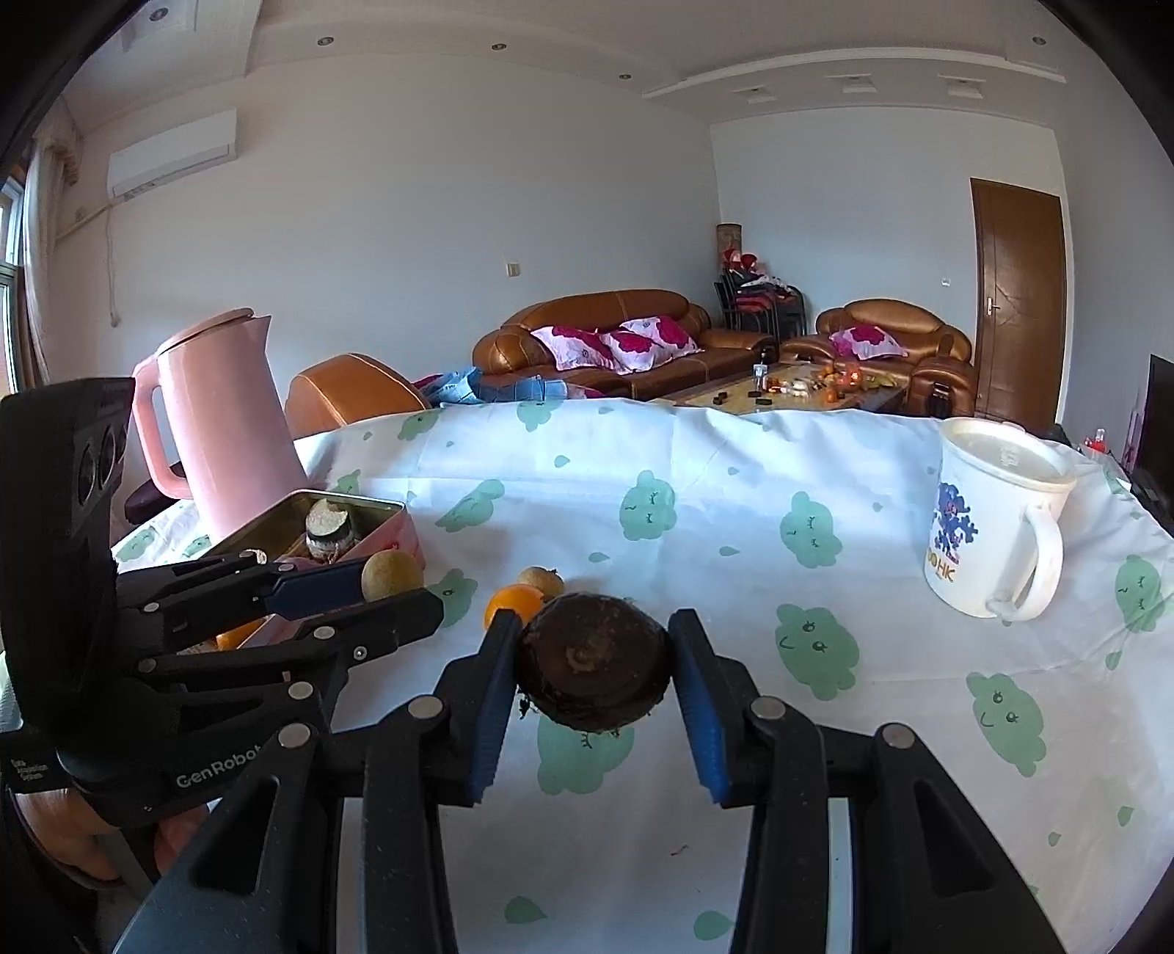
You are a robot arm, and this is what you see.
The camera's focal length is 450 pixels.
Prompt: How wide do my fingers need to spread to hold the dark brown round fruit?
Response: ~3.7 centimeters

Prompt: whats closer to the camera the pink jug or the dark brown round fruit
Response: The dark brown round fruit

